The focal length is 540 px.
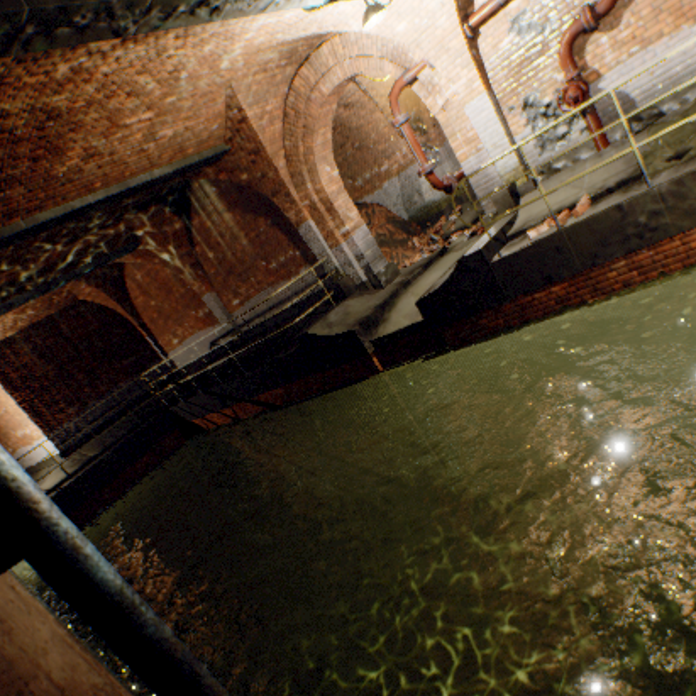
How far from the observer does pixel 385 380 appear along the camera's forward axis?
37.8ft

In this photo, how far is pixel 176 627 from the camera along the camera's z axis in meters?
14.6

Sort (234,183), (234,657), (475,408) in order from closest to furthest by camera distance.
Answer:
(475,408) < (234,657) < (234,183)

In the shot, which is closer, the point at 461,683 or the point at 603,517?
the point at 461,683

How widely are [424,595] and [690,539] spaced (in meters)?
5.01

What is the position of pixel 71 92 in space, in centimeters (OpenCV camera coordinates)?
(-336, -307, 711)

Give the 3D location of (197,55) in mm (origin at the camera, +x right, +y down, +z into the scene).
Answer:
(-2118, -4089, 8249)

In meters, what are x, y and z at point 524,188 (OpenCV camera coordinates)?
(3.17, -2.79, 9.99)

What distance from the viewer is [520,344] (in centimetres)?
927

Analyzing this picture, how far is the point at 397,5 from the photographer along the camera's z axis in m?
9.23

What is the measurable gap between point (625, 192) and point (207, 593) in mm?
14553

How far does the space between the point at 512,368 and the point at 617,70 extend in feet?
15.8

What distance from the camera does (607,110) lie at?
8976mm

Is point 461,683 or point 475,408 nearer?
point 461,683

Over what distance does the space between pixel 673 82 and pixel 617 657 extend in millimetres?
8409

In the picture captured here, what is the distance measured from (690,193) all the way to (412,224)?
1144cm

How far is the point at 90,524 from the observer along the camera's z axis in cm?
1508

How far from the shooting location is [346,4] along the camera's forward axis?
30.0 feet

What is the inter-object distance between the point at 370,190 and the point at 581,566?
1330 cm

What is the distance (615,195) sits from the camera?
311 inches

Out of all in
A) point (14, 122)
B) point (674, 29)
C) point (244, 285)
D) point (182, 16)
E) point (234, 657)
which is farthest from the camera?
point (244, 285)

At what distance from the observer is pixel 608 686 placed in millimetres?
6833

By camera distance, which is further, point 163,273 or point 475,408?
point 163,273
